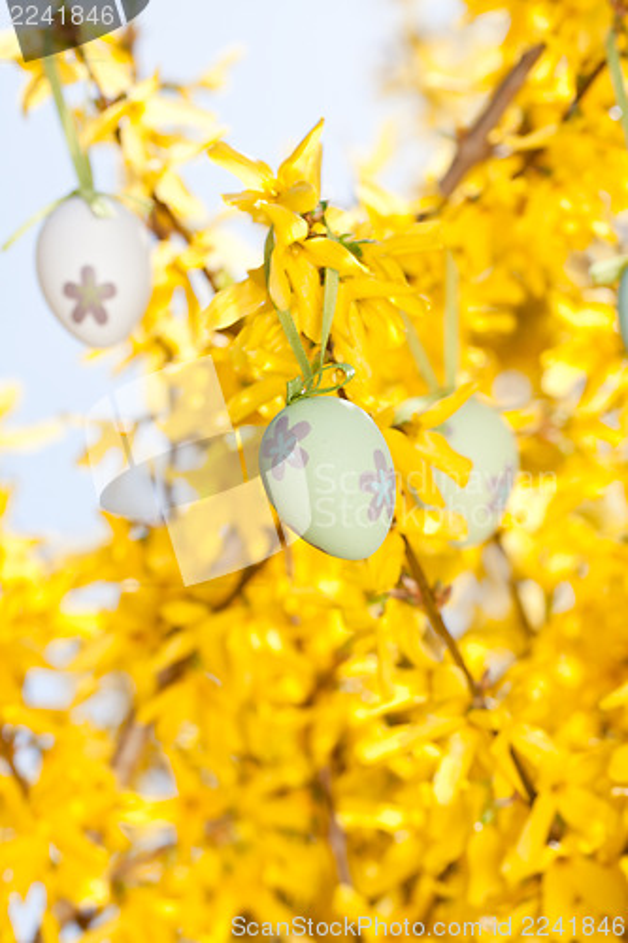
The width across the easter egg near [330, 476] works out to 45 mm.
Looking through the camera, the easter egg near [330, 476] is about 485 mm away.
